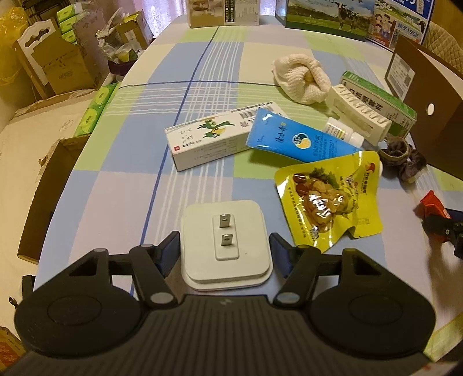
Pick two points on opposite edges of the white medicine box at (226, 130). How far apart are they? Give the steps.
Physical size ~ 4.5 cm
Endpoints: (221, 112), (234, 153)
Size in the image = sqrt((234 - 221)**2 + (153 - 112)**2) = 43 px
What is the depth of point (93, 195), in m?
0.20
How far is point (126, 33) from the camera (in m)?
0.74
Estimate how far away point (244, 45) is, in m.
0.37
